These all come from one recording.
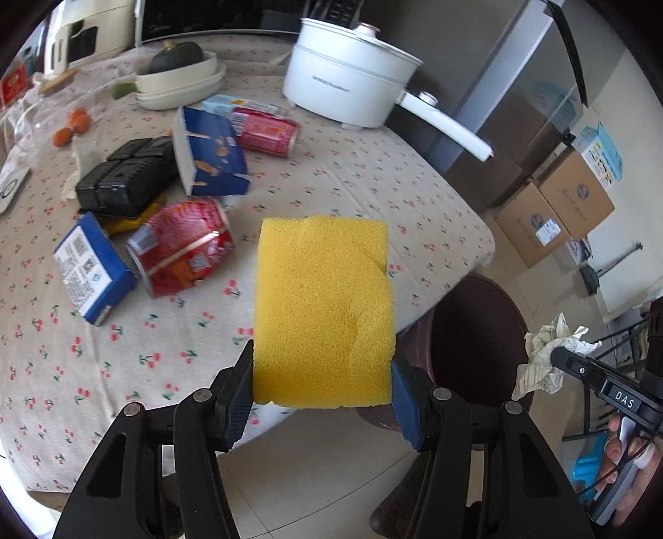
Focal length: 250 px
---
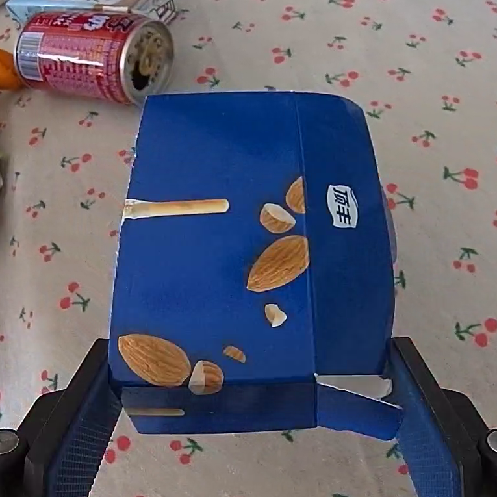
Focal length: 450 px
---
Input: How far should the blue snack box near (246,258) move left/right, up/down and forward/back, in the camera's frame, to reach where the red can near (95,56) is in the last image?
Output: Left: 7.8 centimeters, up: 8.9 centimeters and forward: 10.9 centimeters
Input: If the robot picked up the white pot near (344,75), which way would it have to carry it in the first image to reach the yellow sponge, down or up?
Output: Down
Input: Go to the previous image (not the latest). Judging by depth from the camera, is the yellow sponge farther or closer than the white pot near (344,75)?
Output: Closer
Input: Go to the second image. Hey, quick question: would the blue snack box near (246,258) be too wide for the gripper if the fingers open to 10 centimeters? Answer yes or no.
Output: No
